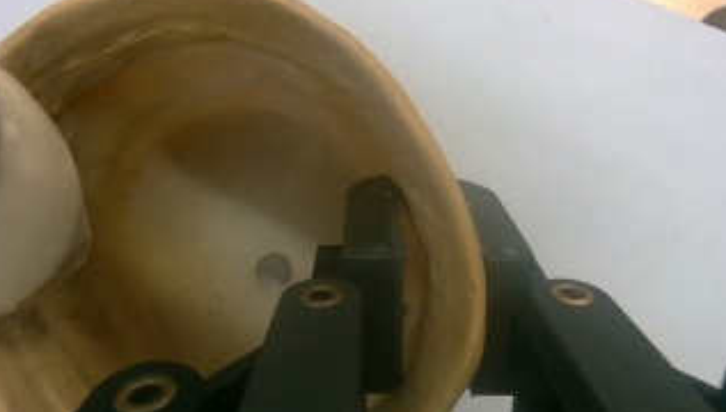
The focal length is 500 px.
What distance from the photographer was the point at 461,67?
176mm

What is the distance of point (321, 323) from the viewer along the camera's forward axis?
0.068 m

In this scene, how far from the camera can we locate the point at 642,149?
164mm

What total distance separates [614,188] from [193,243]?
13.0cm

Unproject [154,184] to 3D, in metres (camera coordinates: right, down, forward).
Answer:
(-0.049, -0.005, 0.120)

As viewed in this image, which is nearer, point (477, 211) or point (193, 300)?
point (477, 211)

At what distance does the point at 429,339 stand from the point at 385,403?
0.044ft

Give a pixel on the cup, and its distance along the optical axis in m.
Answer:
[182, 179], 0.122 m

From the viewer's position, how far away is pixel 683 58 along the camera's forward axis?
0.575 feet

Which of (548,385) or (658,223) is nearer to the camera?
(548,385)

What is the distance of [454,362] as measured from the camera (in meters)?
0.079

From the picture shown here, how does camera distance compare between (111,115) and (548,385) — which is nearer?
(548,385)

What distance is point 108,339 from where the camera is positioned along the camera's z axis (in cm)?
11.0

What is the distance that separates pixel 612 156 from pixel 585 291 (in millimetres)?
106

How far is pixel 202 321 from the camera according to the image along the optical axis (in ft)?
0.393

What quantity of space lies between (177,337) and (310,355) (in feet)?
0.222

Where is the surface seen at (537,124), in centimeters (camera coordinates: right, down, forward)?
(5.9, -2.8, 16.8)

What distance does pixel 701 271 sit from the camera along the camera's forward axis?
150 mm
